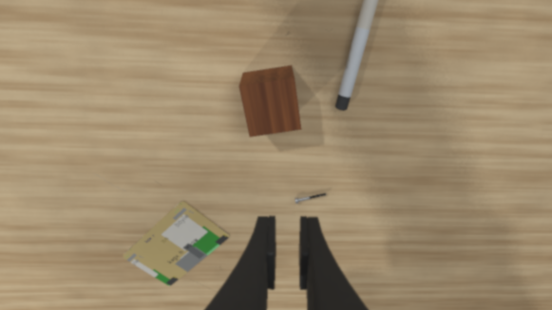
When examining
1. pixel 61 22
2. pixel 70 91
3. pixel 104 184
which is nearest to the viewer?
pixel 61 22

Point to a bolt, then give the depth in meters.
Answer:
[308, 197], 0.293 meters

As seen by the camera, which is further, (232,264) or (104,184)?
(232,264)

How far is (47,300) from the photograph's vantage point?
0.347 metres

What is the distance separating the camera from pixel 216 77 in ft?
0.826

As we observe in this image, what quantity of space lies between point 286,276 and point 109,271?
164 millimetres

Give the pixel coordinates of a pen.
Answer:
[357, 48]

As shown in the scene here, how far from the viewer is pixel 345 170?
0.287m

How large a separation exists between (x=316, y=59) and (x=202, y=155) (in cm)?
11.2

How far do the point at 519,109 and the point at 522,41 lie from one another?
2.02 inches

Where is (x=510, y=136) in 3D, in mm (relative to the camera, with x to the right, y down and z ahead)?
(184, -14, 275)

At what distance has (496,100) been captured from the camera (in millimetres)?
261

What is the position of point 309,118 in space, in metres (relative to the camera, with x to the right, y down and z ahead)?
(0.025, -0.027, 0.267)

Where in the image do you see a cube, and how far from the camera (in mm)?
[270, 100], 224 mm

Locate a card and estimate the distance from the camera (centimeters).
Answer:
(176,244), 31.7 centimeters

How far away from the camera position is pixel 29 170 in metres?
0.283

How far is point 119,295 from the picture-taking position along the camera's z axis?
34.6 centimetres

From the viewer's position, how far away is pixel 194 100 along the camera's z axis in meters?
0.259

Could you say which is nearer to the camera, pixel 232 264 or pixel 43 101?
pixel 43 101

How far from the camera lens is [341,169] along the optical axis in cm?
28.6

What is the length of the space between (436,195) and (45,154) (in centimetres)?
31.5
